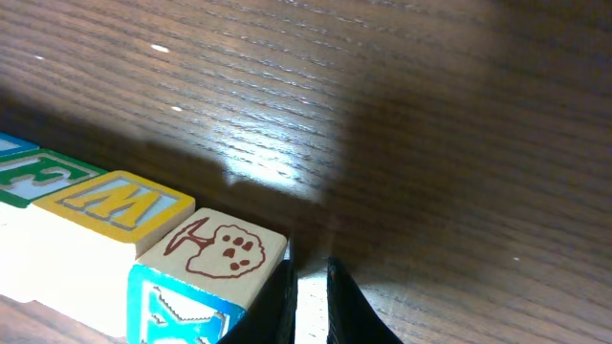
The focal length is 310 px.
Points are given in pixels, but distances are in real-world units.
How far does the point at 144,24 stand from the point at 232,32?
0.027 metres

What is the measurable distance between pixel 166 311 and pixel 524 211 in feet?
0.313

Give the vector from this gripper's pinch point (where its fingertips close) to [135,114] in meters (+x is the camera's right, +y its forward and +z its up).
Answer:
(-0.052, 0.002, 0.053)

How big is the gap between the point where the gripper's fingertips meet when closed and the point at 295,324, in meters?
0.020

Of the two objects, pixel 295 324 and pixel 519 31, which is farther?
pixel 295 324

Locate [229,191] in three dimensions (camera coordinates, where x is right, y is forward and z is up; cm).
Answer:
(-2.3, 9.7, -0.7)

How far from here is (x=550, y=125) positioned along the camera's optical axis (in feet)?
0.243

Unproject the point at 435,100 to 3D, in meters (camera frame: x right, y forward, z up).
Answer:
(0.033, 0.078, 0.018)

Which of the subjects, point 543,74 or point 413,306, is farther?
point 413,306

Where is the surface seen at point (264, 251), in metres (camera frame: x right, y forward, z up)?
(-0.011, 0.087, -0.023)

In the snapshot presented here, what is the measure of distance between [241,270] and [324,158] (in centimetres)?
3.8

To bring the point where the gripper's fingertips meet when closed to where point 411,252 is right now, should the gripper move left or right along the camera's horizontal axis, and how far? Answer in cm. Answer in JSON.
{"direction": "right", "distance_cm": 3.2}

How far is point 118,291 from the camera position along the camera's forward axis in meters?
0.083

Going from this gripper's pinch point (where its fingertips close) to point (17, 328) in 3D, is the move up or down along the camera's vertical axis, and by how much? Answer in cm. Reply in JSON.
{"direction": "down", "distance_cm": 3.4}

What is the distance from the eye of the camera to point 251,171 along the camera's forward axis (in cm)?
9.3

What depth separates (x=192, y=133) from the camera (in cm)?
9.5

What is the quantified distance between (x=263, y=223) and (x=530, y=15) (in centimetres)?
8.6

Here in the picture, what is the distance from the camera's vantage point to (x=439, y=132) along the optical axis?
0.262 ft

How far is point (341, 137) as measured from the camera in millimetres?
85

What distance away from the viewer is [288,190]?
9.3 centimetres

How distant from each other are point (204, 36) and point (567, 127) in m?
0.095

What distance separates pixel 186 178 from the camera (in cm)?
9.9

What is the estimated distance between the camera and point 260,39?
8.3 centimetres

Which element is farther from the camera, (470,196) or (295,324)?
(295,324)
